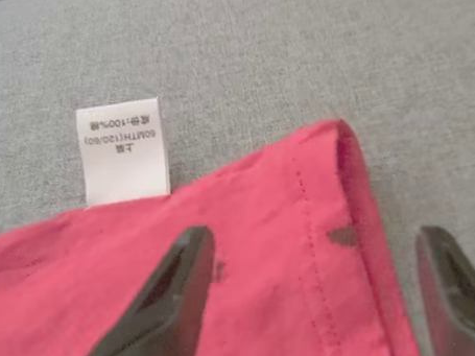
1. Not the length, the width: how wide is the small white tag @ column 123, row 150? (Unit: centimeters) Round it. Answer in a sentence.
The physical width of the small white tag @ column 123, row 150 comes out to 3 centimeters.
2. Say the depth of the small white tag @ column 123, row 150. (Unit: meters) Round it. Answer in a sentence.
The distance from the camera to the small white tag @ column 123, row 150 is 0.17 meters.
